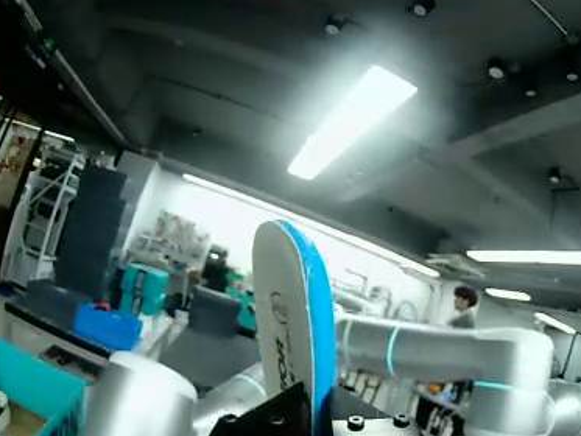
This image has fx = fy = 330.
1. Q: distance between the surface at (151, 288) and the surface at (492, 284)? [feet]
16.7 feet
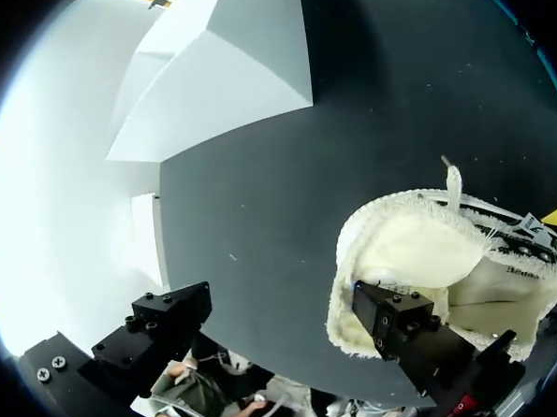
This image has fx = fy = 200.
2. Q: distance between the surface at (392, 280) and the surface at (228, 121)? [feet]
0.8 feet
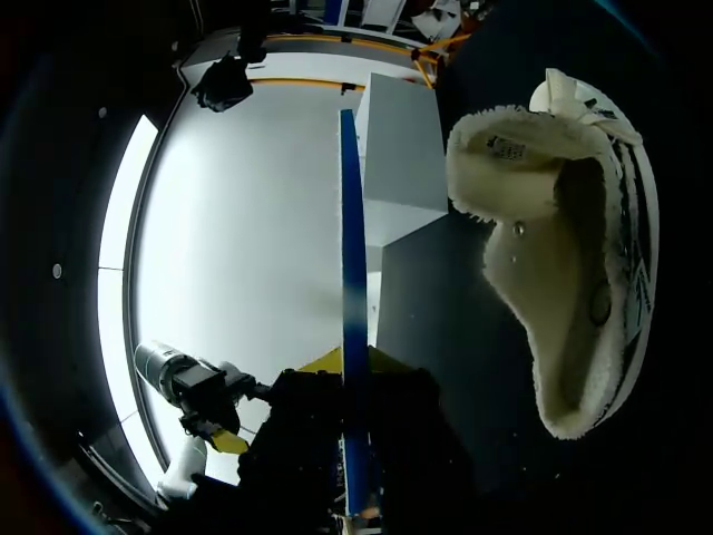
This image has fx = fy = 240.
3. Q: distance between the surface at (168, 196) and the surface at (211, 234)? [feet]
1.9 feet
